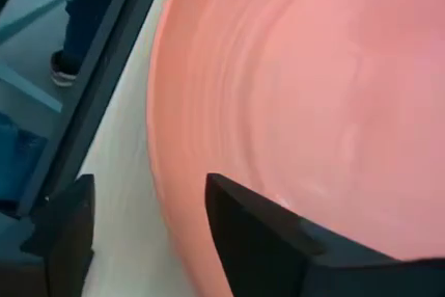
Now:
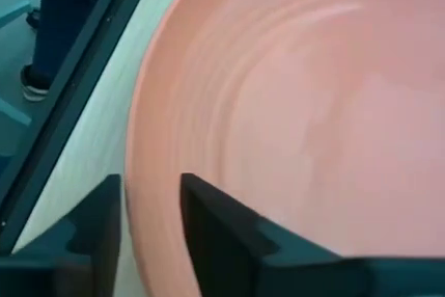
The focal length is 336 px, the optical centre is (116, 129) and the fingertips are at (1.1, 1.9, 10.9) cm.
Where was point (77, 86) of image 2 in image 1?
[108, 64]
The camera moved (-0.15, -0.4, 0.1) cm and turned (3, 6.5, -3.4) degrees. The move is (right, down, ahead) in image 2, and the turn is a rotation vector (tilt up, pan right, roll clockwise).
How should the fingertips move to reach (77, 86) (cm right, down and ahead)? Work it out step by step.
Same point in image 1: (108, 64)
Lens distortion: small
Corrected for the turn = (108, 64) rotated by (-3, -6.5, 3.4) degrees = (73, 80)
Disparity in y = 80 - 86 = -6 px, too small to triangulate
Depth by eye: about 17.0 cm
Right of the camera = (x - centre x) * depth / focal length = (77 - 116) * 17.0 / 336 = -2.0 cm
Down from the camera = (y - centre y) * depth / focal length = (86 - 129) * 17.0 / 336 = -2.2 cm
Offset = (right, down, depth) - fingertips = (-2.0, -2.2, 17.0) - (1.1, 1.9, 10.9) = (-3.1, -4.1, 6.1) cm
Between the fingers? no
